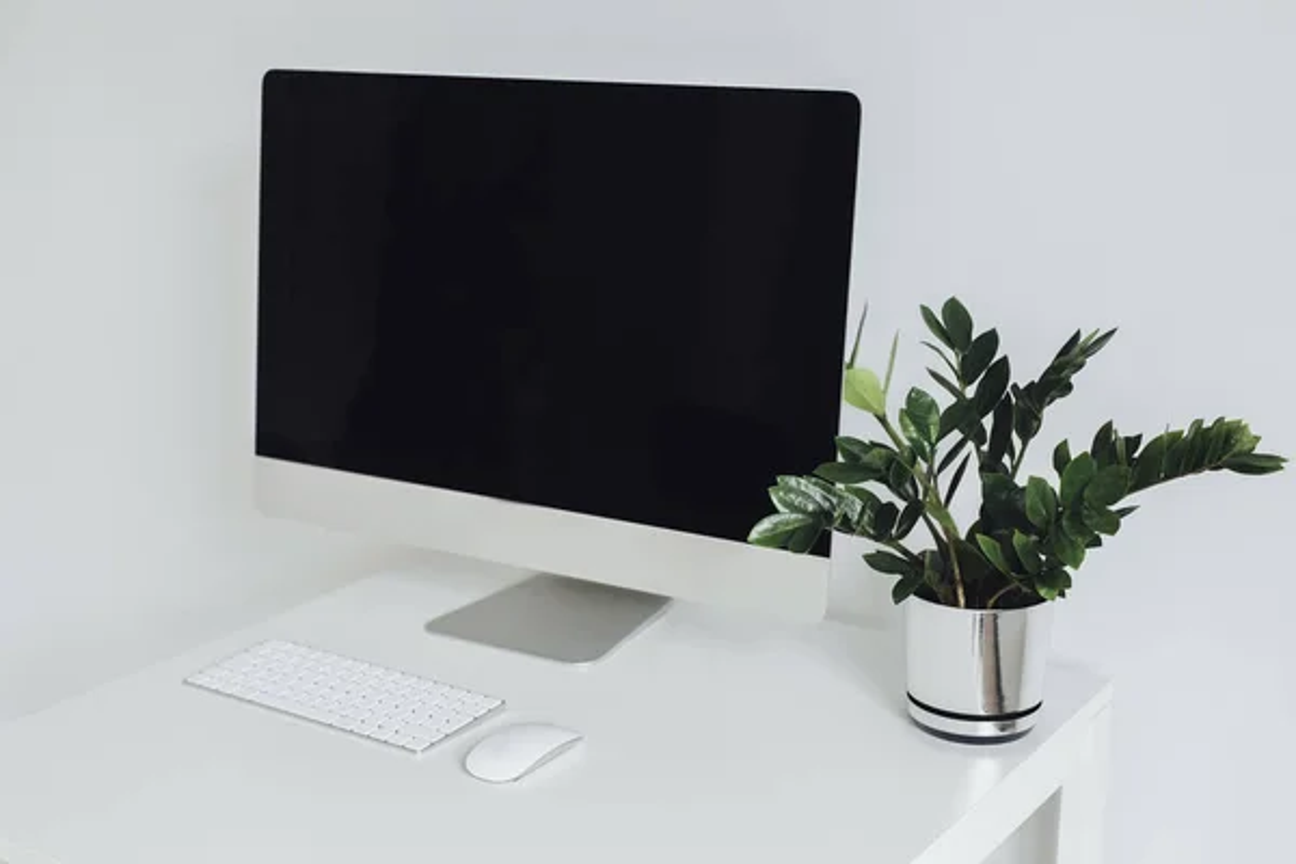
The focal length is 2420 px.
Edge to edge, how wide is the silver plant pot @ <975, 668> in feet? Answer: 0.4 feet
How long is it, the monitor stand @ <554, 618> in feet? Answer: 0.7 feet
If you measured the white keyboard @ <348, 694> with a tape, what would you get along its longest side in feet? Answer: 0.9 feet
